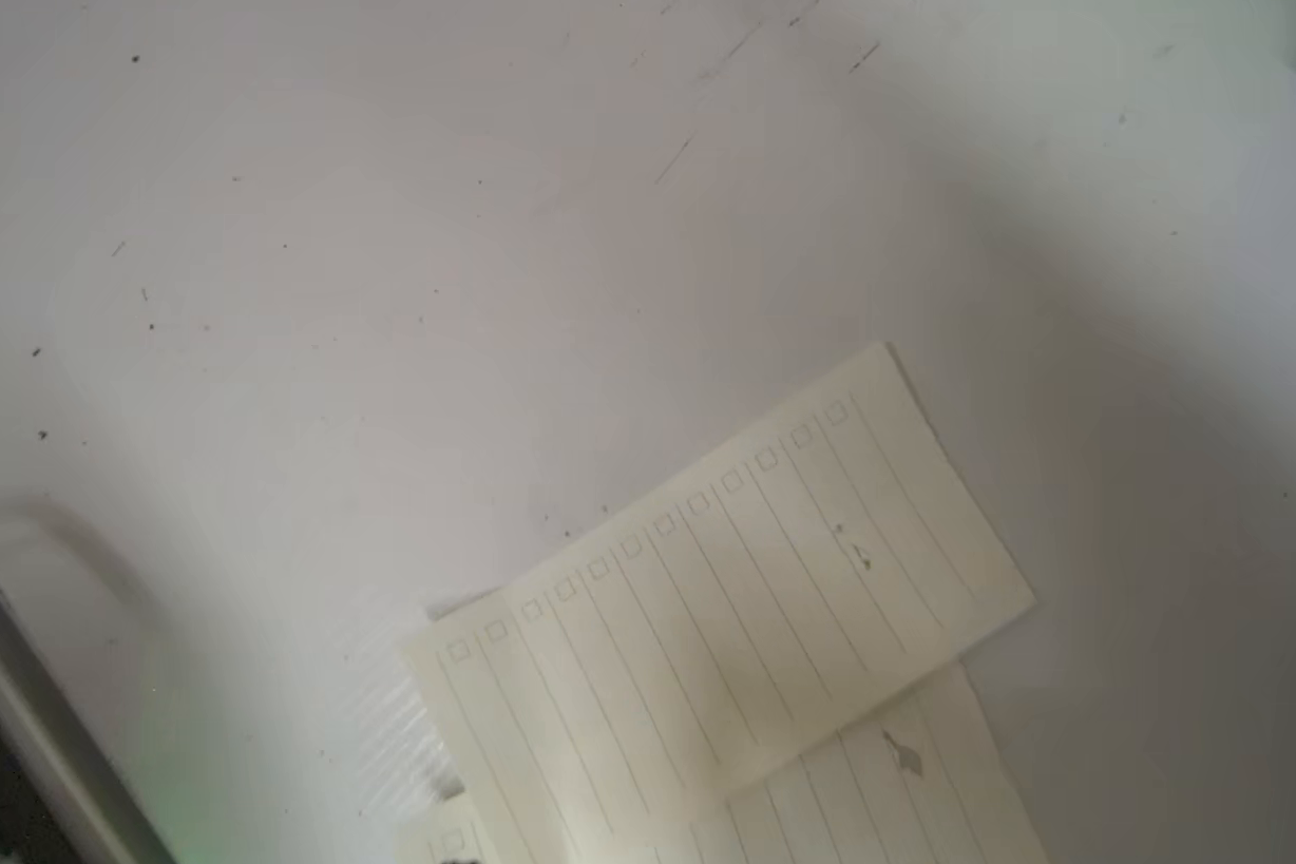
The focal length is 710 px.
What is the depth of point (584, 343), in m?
0.188
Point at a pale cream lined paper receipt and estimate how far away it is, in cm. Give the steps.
Position in the image: (758, 602)
Opposite edges: (466, 783), (956, 474)
Size in the image = √((956 − 466)² + (783 − 474)²) = 579 px
Actual size ≈ 13.8 cm
Distance = focal length × actual size ÷ size in the image = 710 × 13.8 ÷ 579 = 16.9 cm
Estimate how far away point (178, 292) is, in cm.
20.6
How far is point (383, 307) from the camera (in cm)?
19.7
